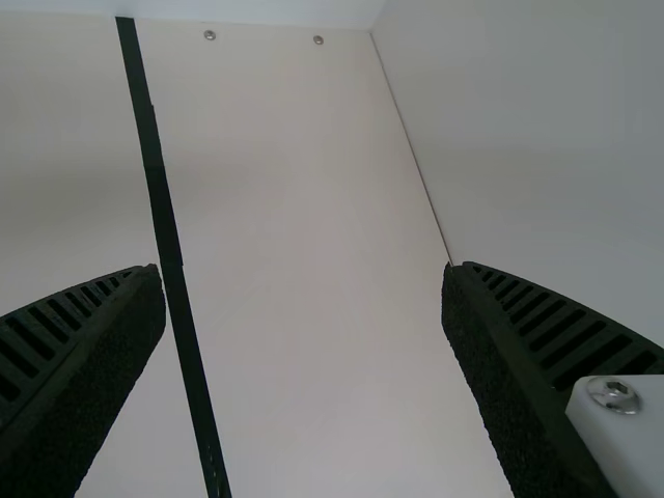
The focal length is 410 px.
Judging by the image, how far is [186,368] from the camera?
358mm

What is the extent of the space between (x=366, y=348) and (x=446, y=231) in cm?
18.0

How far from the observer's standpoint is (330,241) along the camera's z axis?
0.45 metres

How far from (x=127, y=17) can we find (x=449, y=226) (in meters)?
0.44

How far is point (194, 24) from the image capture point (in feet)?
1.56

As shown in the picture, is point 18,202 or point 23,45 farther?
point 23,45

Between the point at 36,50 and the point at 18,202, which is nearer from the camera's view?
the point at 18,202

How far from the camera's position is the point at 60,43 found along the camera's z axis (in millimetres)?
413

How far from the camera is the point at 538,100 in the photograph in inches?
14.43

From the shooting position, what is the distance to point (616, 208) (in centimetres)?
32.4

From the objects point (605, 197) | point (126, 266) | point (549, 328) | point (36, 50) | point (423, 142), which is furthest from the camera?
point (423, 142)

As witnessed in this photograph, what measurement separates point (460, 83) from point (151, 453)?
46.5 centimetres

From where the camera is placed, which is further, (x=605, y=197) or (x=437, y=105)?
(x=437, y=105)

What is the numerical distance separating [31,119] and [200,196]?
0.552 feet

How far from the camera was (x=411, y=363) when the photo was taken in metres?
0.43

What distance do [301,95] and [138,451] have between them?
407 millimetres

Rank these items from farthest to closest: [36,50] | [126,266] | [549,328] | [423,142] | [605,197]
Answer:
1. [423,142]
2. [36,50]
3. [126,266]
4. [605,197]
5. [549,328]

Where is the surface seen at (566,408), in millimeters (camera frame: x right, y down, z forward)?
(37, 25, 64)

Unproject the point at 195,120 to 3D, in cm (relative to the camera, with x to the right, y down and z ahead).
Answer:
(-14.8, -13.7, 43.7)

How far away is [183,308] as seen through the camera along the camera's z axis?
37.3 centimetres

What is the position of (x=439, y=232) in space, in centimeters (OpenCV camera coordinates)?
(13.1, -1.9, 50.2)

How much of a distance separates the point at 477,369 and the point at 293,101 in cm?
45.6

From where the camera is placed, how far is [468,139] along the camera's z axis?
447mm
